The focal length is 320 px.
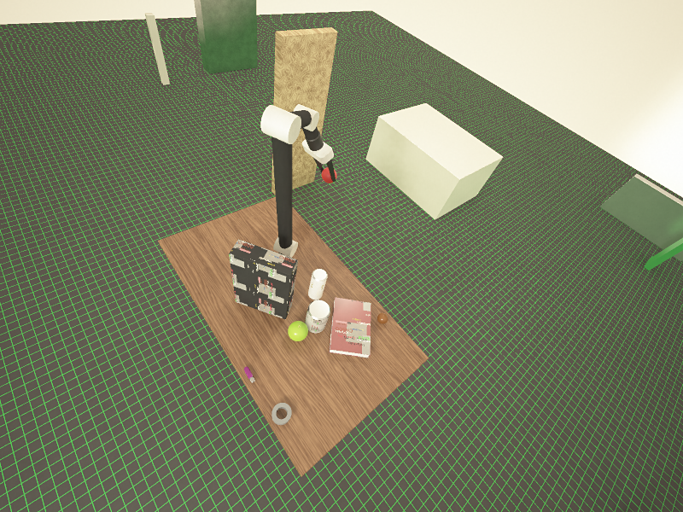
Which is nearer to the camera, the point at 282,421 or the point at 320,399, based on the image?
the point at 282,421

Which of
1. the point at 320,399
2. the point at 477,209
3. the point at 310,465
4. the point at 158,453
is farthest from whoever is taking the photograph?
the point at 477,209

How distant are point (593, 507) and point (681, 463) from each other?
0.672 metres

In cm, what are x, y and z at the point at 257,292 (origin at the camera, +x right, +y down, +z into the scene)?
(-26.8, 11.6, 101.2)

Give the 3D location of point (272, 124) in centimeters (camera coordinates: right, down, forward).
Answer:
(-14.3, -27.5, 66.2)

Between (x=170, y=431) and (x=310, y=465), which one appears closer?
(x=310, y=465)

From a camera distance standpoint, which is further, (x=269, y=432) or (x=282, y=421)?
(x=269, y=432)

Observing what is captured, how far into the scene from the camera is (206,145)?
99.31 inches

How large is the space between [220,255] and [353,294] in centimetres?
53.0

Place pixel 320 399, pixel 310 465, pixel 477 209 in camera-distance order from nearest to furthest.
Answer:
pixel 310 465
pixel 320 399
pixel 477 209

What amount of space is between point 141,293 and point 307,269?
1.047 m

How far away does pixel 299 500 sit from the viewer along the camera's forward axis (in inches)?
51.21

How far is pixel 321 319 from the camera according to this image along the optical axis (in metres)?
1.014

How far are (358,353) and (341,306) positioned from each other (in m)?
0.176

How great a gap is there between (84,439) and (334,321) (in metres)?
1.155

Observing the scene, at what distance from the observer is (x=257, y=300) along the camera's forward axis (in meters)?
1.056

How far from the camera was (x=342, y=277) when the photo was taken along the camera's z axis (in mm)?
1258

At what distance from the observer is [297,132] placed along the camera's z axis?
703mm

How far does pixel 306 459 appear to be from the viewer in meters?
0.871

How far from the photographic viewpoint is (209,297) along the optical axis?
1101 mm

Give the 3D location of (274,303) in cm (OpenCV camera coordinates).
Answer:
(-21.9, 15.5, 103.7)

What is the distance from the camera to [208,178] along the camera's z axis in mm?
2306

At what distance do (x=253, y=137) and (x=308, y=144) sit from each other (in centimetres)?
185.2
